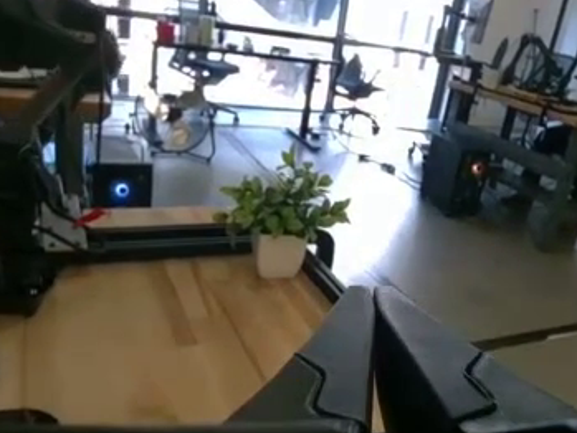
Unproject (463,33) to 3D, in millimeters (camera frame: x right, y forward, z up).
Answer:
(1503, 4496, 1564)

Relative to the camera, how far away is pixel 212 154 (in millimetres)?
4184

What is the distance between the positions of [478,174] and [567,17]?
4.186ft

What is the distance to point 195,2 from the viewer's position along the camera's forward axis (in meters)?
4.540

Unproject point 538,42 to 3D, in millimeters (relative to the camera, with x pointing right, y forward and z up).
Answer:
(1624, 3368, 1135)

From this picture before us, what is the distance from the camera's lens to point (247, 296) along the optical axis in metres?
0.692

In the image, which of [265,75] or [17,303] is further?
[265,75]

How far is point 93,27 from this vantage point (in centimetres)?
53.0

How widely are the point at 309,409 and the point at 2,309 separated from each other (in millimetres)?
623

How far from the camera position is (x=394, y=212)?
3.625 metres

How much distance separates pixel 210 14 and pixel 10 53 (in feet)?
14.168

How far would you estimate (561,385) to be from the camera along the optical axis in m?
2.007

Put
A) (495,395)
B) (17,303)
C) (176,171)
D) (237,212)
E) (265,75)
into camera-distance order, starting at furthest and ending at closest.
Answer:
(265,75), (176,171), (237,212), (17,303), (495,395)

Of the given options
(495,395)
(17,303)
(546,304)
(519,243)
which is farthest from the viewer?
(519,243)

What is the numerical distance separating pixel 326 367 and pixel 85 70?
1.759 ft

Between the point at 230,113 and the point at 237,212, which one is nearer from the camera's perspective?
the point at 237,212

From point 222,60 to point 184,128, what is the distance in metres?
0.933

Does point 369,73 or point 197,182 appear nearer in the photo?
point 197,182

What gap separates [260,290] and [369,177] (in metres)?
3.680

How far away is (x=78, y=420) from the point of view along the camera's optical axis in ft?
1.526

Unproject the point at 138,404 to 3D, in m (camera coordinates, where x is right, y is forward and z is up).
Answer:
(-0.134, 0.492, -0.168)

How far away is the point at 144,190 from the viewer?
2.374m

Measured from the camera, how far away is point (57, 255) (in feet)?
2.299
